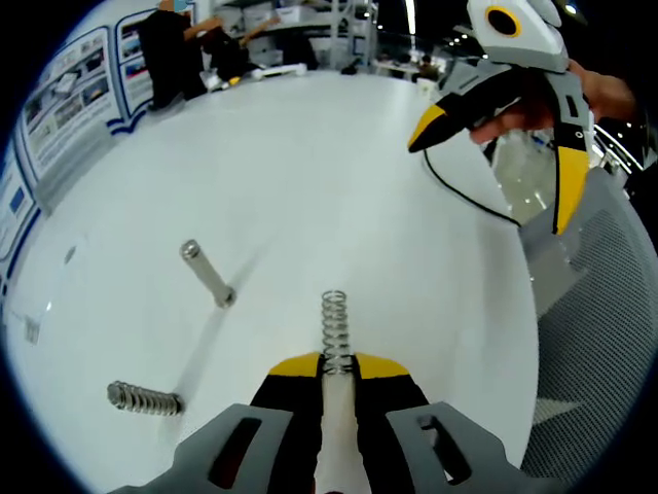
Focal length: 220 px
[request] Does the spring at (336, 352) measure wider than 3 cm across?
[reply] nope
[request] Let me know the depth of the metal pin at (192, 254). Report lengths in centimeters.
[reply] 9.4 cm
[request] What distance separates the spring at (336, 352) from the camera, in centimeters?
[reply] 11.8 cm
